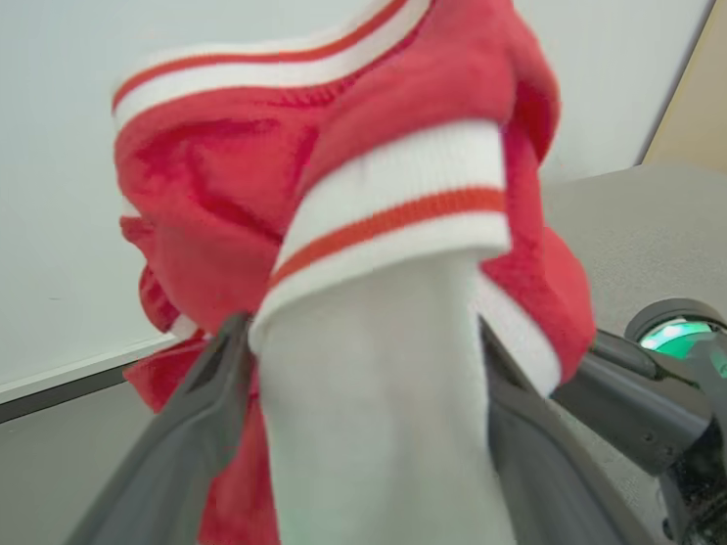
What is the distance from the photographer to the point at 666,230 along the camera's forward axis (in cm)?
73.4

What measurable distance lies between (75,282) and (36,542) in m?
0.35

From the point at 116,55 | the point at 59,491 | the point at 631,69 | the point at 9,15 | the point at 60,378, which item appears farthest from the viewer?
the point at 631,69

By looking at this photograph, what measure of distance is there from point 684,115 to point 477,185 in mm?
1720

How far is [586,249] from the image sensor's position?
66.7cm

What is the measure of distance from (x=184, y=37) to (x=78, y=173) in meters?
0.22

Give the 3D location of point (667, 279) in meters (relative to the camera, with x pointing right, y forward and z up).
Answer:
(0.390, 0.621, -0.009)

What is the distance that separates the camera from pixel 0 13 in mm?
480

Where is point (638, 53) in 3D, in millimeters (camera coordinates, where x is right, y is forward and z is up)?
(747, 1325, 597)

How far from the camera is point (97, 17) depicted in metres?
0.54

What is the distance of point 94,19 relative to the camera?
0.54m

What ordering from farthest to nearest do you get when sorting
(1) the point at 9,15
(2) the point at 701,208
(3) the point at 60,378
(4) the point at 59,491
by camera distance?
1. (2) the point at 701,208
2. (3) the point at 60,378
3. (4) the point at 59,491
4. (1) the point at 9,15

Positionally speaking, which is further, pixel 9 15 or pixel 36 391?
pixel 36 391

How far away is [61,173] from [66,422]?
1.322 feet

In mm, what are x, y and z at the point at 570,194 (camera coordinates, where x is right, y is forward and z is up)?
(350, 823, 132)

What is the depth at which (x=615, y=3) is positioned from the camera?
114.8cm

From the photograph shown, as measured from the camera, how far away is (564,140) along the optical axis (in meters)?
1.31

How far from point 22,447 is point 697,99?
1.83 m

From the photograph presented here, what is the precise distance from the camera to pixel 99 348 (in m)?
0.74

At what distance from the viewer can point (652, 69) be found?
141.9 centimetres

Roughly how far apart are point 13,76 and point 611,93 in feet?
4.54

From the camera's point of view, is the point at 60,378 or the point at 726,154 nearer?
the point at 60,378

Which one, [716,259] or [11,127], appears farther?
[716,259]
